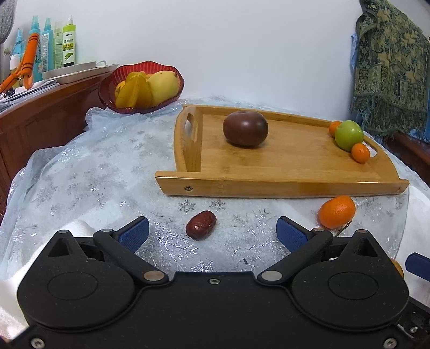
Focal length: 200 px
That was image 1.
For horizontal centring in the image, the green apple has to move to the left.
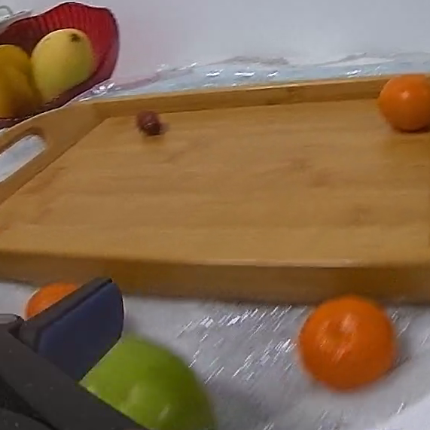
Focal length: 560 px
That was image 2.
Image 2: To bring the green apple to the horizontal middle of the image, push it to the right.
